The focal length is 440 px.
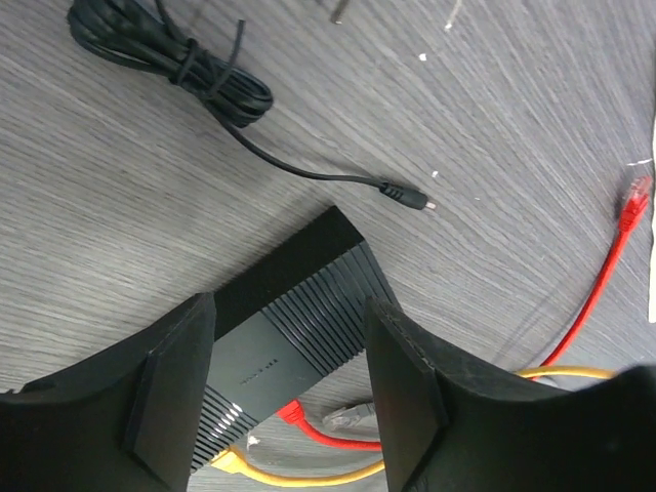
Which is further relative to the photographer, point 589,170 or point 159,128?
point 589,170

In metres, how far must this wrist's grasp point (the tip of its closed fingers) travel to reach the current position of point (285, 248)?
0.045

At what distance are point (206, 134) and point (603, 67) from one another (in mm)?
195

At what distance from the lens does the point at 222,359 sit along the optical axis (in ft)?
0.587

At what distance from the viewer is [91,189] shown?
0.144 metres

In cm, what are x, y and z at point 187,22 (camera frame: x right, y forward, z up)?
(-4.3, 13.0, 6.8)

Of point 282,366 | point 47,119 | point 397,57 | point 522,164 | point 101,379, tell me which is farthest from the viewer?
point 522,164

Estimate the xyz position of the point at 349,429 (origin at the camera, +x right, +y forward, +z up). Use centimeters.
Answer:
(1.4, 31.1, -12.9)

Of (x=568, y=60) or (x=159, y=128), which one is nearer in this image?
(x=159, y=128)

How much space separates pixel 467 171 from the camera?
0.221 metres

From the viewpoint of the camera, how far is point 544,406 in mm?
46

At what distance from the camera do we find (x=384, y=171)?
0.197 meters

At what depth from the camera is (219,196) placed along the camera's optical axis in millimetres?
167

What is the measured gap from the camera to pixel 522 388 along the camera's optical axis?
0.068 m

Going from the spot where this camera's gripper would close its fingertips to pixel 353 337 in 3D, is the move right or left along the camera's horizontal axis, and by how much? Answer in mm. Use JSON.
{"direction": "right", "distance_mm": 26}

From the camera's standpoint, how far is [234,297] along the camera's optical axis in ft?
0.606

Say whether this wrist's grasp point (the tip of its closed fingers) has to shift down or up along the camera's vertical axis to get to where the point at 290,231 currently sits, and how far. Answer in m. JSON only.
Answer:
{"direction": "up", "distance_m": 0.025}

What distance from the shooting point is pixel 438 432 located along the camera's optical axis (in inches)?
2.89

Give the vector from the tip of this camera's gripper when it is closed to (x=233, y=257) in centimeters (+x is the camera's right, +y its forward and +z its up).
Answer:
(-2.6, 3.7, 1.4)

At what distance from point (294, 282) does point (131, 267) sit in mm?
64

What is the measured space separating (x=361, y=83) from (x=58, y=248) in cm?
12.6

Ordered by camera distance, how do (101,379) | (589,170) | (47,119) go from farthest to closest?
(589,170) → (47,119) → (101,379)

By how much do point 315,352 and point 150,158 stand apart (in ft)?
0.362

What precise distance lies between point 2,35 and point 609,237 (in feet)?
1.157

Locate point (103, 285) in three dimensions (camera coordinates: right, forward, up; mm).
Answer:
(-87, 165, -15)

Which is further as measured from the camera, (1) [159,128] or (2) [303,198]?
(2) [303,198]

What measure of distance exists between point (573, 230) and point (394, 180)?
0.157 meters
